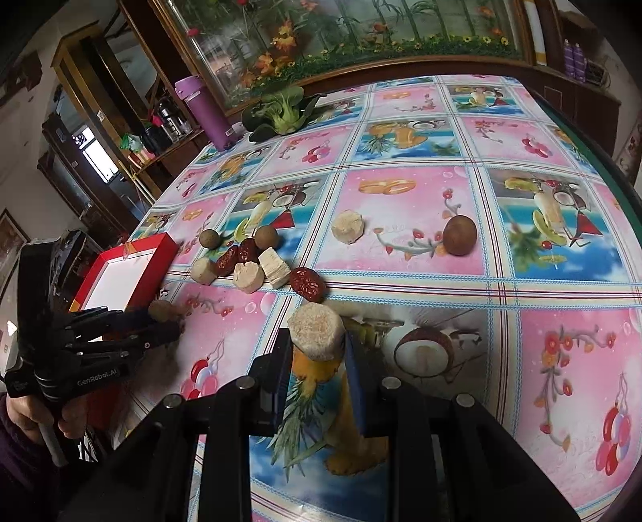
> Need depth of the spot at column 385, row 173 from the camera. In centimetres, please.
22.6 cm
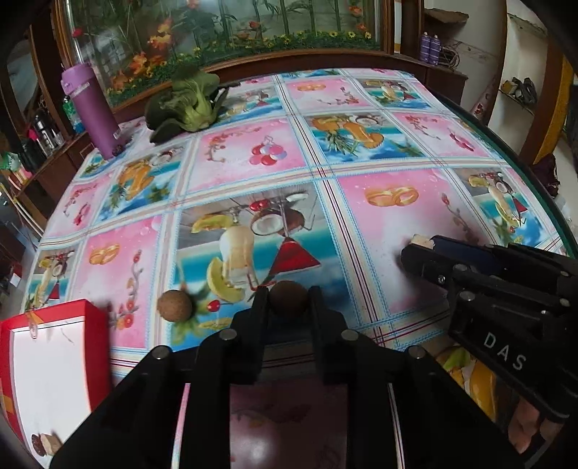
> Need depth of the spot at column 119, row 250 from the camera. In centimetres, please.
17.3 cm
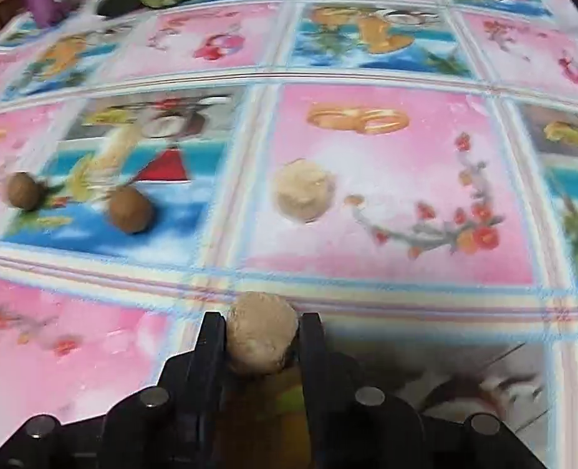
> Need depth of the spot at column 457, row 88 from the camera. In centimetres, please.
20.9 cm
